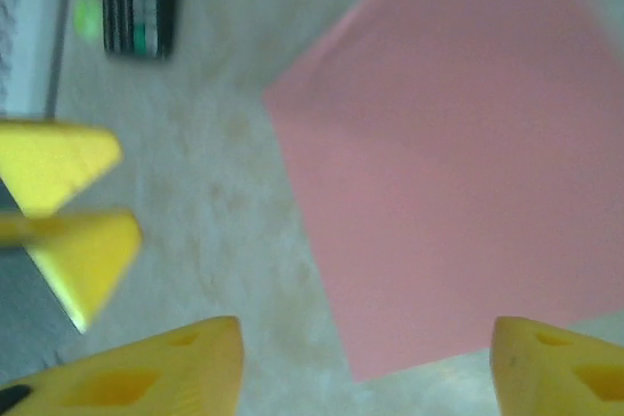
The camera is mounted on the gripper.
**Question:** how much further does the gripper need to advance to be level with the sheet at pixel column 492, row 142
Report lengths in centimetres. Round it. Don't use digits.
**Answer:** Thirteen centimetres

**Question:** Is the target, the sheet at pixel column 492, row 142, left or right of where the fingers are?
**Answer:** Right

